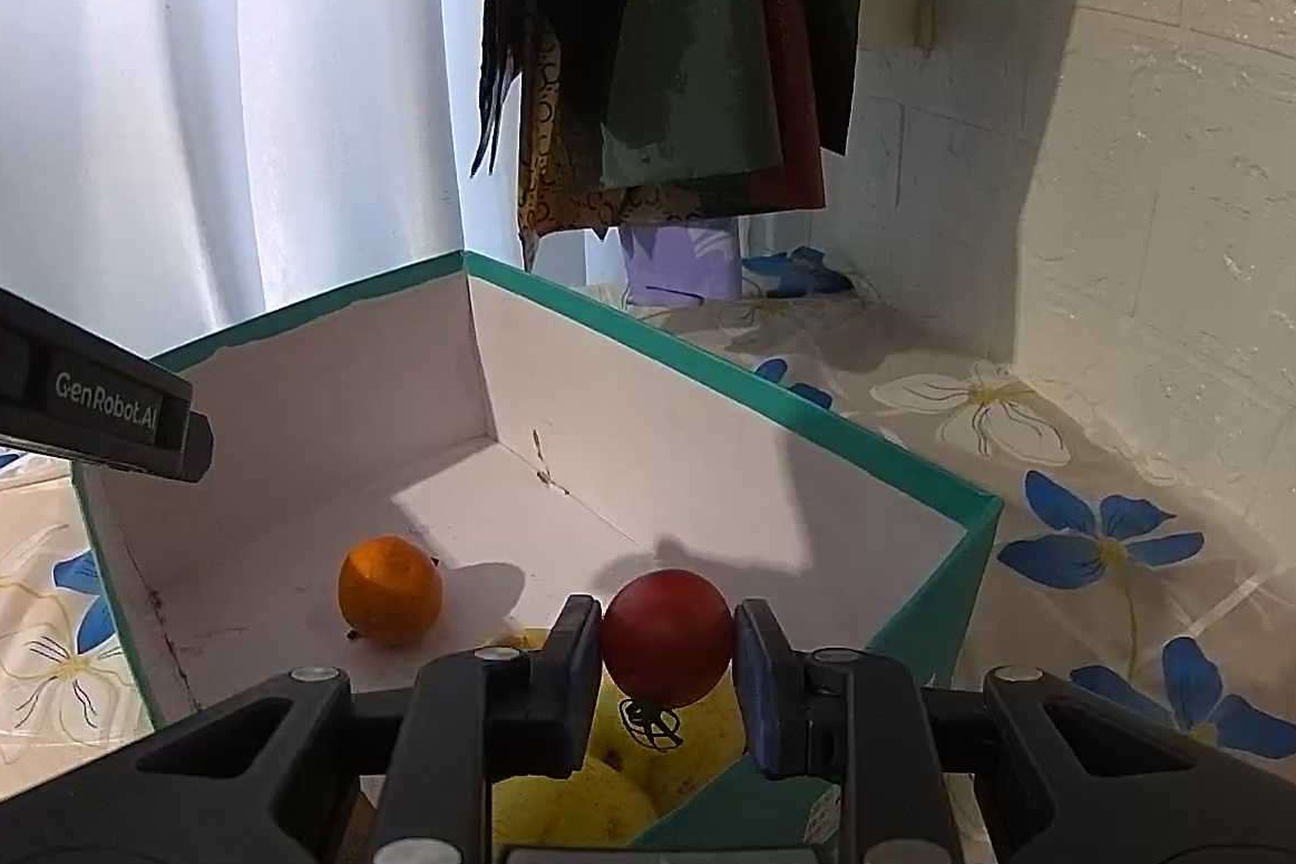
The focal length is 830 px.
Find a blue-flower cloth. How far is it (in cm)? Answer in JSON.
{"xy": [1156, 561], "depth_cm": 33.3}
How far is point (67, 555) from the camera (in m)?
0.35
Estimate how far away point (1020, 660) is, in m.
0.30
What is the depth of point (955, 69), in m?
0.45
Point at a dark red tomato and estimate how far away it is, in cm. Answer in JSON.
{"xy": [665, 633], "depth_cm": 13.3}
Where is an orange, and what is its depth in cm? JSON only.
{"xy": [389, 591], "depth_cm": 29.6}
